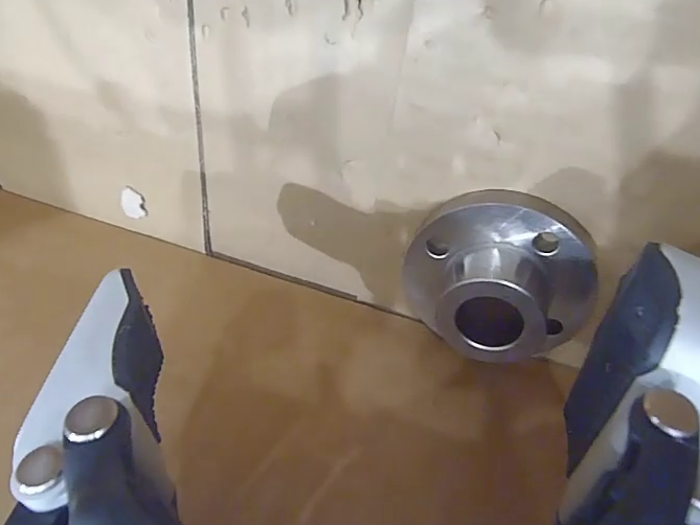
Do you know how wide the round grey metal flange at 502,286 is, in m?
about 0.061 m
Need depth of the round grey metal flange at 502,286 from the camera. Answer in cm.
about 14.6 cm
